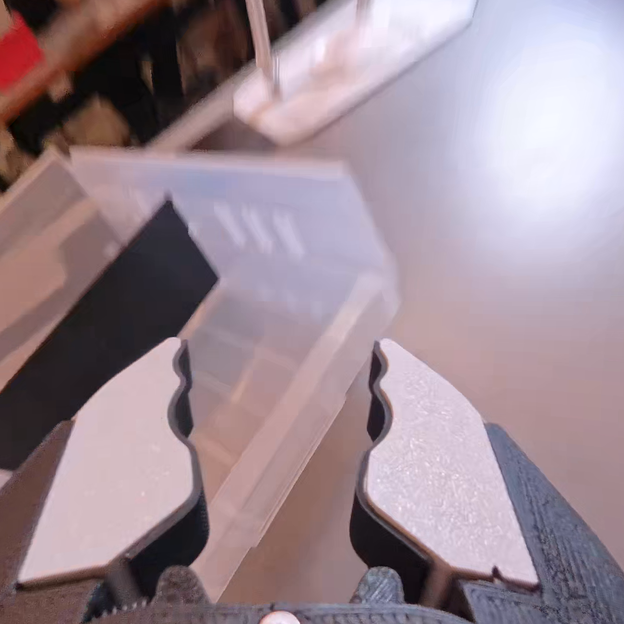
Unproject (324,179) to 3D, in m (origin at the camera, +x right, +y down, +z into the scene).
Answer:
(0.004, -0.053, 0.178)

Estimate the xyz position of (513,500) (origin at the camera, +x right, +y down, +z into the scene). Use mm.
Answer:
(37, 36, 71)

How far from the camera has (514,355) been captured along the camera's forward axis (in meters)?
0.202

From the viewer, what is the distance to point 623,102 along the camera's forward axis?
285 millimetres

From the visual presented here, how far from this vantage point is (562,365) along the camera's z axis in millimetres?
192

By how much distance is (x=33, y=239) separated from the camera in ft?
1.041

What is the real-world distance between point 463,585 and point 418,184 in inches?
11.20

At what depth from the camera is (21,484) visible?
0.065 metres

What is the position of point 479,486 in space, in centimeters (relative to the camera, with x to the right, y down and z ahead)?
(3.2, 3.4, 7.4)

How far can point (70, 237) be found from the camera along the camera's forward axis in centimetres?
33.6

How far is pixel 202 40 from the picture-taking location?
6.808 feet

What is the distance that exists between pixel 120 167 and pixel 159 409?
0.235 metres

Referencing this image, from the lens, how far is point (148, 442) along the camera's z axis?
0.255 feet

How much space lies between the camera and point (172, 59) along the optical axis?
6.339 feet
